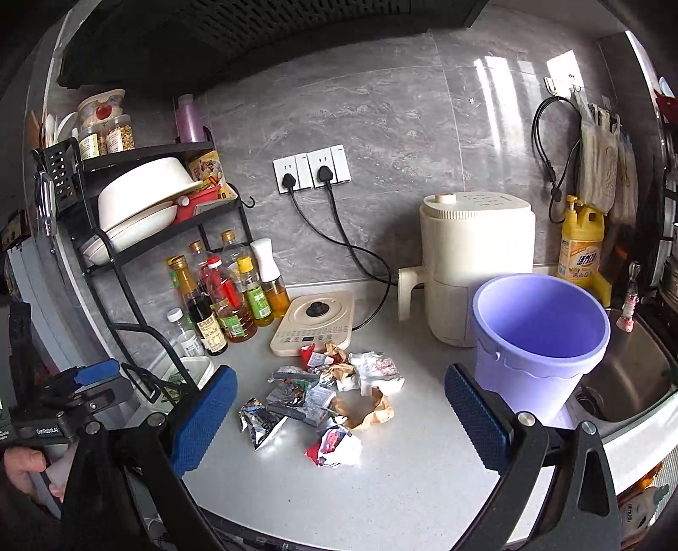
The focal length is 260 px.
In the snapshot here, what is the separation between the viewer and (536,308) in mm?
306

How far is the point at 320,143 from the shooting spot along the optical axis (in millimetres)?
518

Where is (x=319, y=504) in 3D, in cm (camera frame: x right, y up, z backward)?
(-2.4, -26.5, -24.2)

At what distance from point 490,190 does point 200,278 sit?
28.44 inches

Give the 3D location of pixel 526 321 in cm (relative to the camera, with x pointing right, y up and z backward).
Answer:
(28.8, -4.7, -32.1)

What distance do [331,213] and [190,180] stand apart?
331 mm

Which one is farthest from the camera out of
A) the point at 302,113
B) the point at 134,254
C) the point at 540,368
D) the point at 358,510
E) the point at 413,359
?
the point at 302,113

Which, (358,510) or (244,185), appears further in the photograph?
(244,185)

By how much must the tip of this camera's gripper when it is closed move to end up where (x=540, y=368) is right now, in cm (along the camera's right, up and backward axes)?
(18.1, -3.3, -4.6)

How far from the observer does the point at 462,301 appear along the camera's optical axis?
0.386 m

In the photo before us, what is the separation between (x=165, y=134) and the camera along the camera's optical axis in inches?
19.19

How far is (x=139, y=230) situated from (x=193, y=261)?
295 mm

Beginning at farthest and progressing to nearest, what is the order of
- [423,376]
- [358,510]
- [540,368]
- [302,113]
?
1. [302,113]
2. [423,376]
3. [358,510]
4. [540,368]

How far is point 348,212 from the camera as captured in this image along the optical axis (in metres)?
0.589

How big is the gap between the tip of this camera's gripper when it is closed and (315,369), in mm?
306

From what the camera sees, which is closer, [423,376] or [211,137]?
[423,376]

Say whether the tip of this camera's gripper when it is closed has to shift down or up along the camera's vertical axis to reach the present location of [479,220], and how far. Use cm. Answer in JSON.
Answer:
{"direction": "up", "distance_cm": 13.6}

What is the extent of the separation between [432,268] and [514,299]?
149mm

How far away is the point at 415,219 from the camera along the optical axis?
565 millimetres

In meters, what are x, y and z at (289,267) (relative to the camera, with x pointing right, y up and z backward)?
(-0.133, 0.062, -0.688)

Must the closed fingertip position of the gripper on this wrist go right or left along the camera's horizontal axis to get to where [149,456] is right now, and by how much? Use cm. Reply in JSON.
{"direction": "left", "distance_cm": 5.3}

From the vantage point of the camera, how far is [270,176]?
1.884ft

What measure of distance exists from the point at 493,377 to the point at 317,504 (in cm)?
26.0

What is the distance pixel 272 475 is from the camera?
0.286 metres

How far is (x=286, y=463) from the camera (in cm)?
30.3

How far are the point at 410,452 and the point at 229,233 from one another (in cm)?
59.4

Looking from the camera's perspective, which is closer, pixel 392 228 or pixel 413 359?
pixel 413 359
